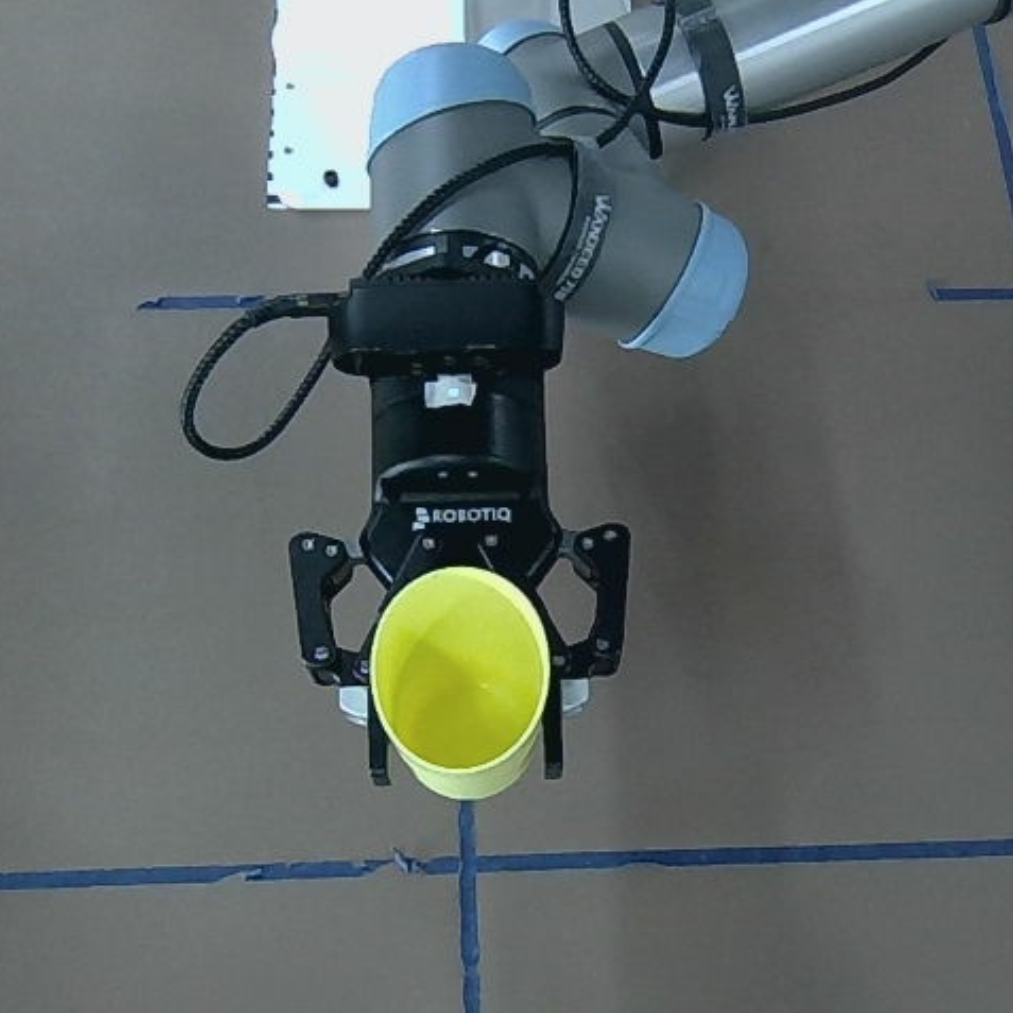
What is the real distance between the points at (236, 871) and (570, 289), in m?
0.371
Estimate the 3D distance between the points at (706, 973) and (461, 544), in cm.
32.4
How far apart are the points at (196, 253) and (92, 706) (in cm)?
34.0
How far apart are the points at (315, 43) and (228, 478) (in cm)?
35.0
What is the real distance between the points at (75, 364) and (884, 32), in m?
0.542
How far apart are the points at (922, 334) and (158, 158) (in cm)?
54.9
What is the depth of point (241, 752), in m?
0.857
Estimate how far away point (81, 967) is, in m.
0.804
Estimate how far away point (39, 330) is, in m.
0.971
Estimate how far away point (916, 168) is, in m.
1.061
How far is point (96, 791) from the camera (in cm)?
84.4
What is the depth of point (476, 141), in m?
0.634
